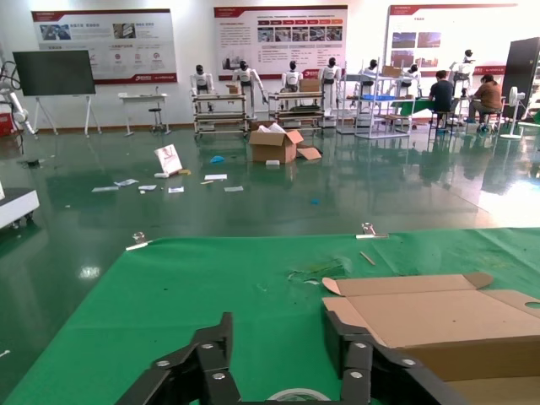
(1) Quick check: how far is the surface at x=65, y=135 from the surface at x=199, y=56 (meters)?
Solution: roughly 2.66 m
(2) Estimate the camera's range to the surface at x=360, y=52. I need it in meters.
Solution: roughly 5.62 m
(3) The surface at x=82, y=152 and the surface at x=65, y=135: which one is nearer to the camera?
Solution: the surface at x=82, y=152
